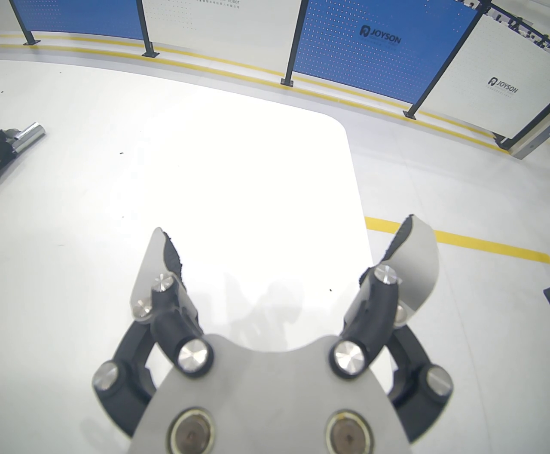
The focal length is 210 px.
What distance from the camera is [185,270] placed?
210mm

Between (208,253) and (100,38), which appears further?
(100,38)

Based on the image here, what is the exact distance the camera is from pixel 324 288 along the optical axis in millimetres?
227

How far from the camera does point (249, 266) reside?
0.738ft

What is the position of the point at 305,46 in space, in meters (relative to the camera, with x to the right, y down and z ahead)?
(0.321, -1.693, 1.948)

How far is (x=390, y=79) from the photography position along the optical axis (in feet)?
6.737

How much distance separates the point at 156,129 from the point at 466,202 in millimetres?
2204

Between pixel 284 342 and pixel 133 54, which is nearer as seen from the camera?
pixel 284 342

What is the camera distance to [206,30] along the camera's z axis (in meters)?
1.885

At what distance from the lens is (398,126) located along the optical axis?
210.8 cm

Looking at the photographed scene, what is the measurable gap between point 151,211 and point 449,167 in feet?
8.081

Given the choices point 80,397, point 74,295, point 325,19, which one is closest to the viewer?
point 80,397

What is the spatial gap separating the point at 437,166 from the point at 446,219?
65.5cm

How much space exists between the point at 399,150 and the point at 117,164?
7.095 feet

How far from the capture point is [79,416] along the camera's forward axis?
0.134 m

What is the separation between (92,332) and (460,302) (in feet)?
5.094

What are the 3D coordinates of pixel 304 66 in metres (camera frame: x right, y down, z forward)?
(0.334, -1.600, 2.108)

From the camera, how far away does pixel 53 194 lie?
0.736ft

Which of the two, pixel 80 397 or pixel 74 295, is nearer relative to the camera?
pixel 80 397

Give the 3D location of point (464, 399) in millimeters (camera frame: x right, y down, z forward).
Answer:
(852, 800, 807)

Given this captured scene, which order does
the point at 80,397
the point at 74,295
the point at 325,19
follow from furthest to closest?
the point at 325,19
the point at 74,295
the point at 80,397

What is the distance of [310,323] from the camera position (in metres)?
0.204

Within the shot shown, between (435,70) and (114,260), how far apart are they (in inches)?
113.13
